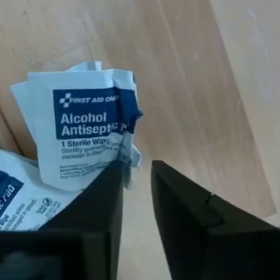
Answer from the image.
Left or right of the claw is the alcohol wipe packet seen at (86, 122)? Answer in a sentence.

For alignment with the alcohol wipe packet seen at (86, 122), the direction of travel is left.

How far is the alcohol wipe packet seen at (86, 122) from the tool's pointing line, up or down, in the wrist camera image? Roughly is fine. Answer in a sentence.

In tool coordinates, the vertical delta from the gripper's pointing axis to the alcohol wipe packet seen at (86, 122) is 1 inch up.

